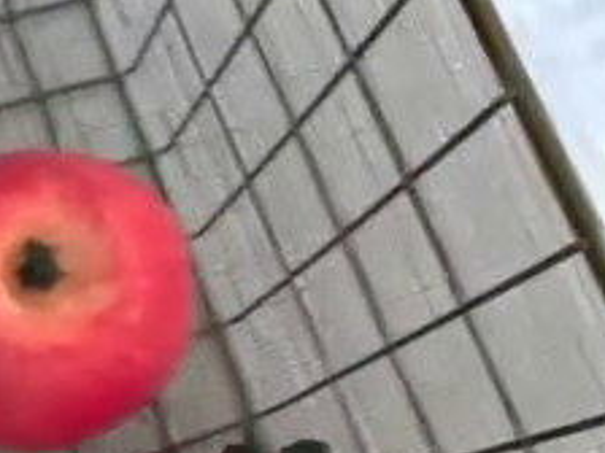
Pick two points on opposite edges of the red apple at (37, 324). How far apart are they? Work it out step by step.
True span ≈ 6.5 cm
Endpoints: (37, 152), (37, 448)
Apparent span = 448 − 152 = 296 px
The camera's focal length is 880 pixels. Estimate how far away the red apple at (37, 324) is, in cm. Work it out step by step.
Distance from the camera = focal length × true span ÷ apparent span = 880 × 6.5 ÷ 296 = 19.3 cm
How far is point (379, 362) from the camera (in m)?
0.264
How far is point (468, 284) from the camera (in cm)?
27.4
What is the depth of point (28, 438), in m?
0.188
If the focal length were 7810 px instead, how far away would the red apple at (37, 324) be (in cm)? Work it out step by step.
Distance from the camera = focal length × true span ÷ apparent span = 7810 × 6.5 ÷ 296 = 171.5 cm
